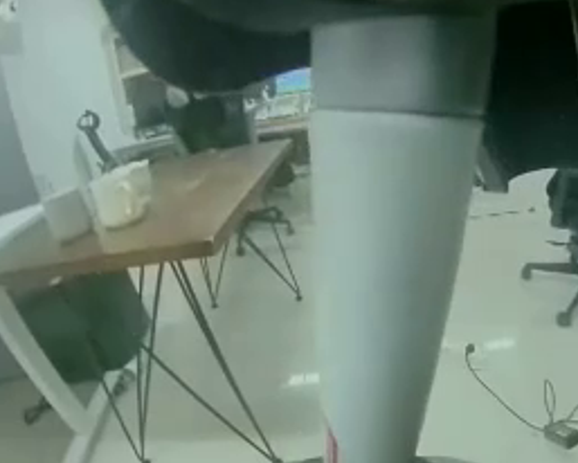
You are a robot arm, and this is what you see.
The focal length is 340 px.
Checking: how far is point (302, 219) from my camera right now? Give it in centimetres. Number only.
267.8
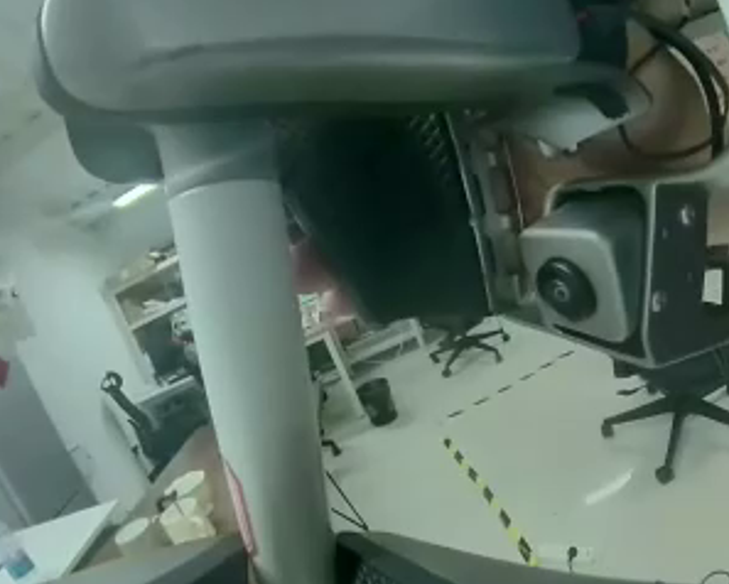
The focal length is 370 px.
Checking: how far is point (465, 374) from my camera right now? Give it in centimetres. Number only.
279.6
